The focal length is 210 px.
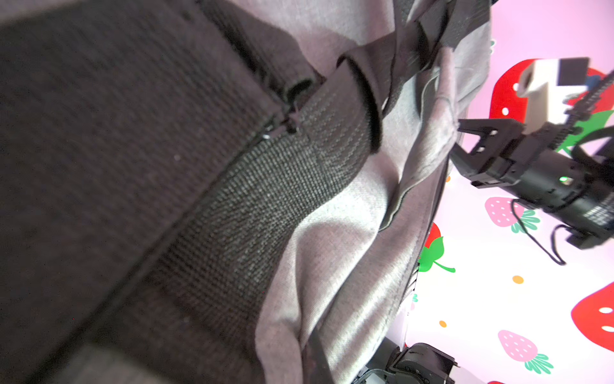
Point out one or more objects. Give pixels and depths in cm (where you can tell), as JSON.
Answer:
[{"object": "little spread", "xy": [436, 140]}, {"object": "dark woven strap", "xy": [298, 149], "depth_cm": 6.3}]

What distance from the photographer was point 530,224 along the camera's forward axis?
467 mm

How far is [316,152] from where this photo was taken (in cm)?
6.6

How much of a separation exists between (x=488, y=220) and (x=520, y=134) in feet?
1.276

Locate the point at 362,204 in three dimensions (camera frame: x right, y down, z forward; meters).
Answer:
(0.029, 0.005, 0.106)

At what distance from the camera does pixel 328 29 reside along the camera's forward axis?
86 millimetres

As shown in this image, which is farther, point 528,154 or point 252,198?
point 528,154

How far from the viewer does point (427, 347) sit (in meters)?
0.363

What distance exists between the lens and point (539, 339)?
0.481 m

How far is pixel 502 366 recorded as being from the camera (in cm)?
53.0

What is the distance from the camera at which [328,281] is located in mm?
92

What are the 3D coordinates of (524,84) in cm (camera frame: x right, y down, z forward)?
(27.0, -12.4, 26.0)

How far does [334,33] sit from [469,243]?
64.6 cm

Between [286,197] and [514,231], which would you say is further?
[514,231]

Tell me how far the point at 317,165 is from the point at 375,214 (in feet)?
0.193

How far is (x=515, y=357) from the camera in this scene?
512 mm

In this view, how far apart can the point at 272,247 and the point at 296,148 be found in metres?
0.029

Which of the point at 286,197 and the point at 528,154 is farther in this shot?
the point at 528,154
